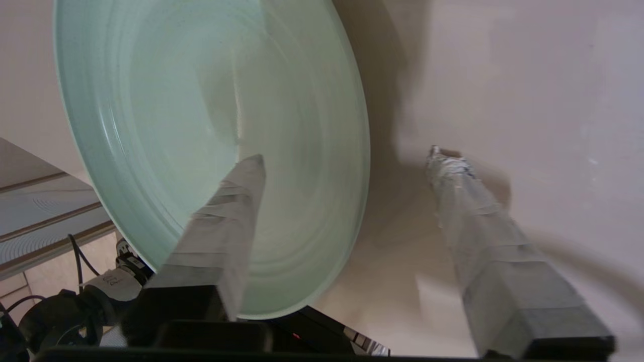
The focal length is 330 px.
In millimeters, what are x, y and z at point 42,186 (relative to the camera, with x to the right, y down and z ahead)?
(-1493, 24, 1682)

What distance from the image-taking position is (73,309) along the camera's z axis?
1.656 ft

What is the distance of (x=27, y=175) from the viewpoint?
1.69m

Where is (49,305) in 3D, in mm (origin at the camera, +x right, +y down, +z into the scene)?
(-433, 194, 499)

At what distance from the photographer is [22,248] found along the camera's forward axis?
53.97 inches

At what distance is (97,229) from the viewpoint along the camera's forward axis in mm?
1540

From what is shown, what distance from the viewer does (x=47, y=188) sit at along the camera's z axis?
1.67 m

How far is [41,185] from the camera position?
1689mm

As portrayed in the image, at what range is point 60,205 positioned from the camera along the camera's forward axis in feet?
5.18

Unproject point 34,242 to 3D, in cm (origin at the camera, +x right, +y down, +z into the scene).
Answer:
(-128.2, 26.4, 140.4)

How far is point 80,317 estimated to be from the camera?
19.73 inches

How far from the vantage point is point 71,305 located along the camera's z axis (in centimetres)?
50.9
